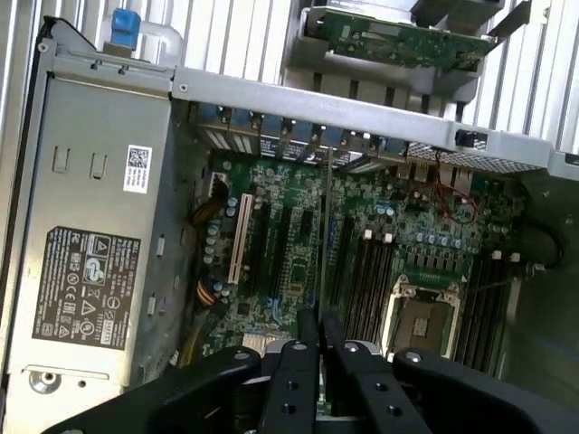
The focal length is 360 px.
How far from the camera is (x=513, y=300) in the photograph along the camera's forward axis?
0.375 m

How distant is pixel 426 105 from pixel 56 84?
1.119ft

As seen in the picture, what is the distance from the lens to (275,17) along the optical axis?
0.364 m

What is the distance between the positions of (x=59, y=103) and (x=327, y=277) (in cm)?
26.4

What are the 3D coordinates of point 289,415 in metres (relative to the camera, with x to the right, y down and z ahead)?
(0.000, 0.041, 0.074)

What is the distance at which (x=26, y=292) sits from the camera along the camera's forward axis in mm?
193

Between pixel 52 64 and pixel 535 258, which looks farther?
pixel 535 258

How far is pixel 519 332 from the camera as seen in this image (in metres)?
0.359

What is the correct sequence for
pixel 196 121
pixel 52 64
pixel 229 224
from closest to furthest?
pixel 52 64 → pixel 196 121 → pixel 229 224

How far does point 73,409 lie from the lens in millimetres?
202

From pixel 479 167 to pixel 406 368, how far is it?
0.276m

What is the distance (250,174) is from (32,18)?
0.257m

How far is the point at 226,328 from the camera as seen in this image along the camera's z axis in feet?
1.165

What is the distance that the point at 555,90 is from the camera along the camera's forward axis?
0.397m

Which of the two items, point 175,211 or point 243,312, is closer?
point 175,211

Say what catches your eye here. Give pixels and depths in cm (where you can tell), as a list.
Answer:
- small white barcode sticker (140,169): 19.7 cm
- ram (323,235)
- open case (362,110): 20.2 cm
- black rating label (86,287): 19.7 cm
- power supply (90,127): 19.3 cm
- cpu socket (425,324): 37.0 cm

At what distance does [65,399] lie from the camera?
20.1cm

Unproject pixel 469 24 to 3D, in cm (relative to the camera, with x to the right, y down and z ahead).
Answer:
(19.0, -20.8, 37.2)
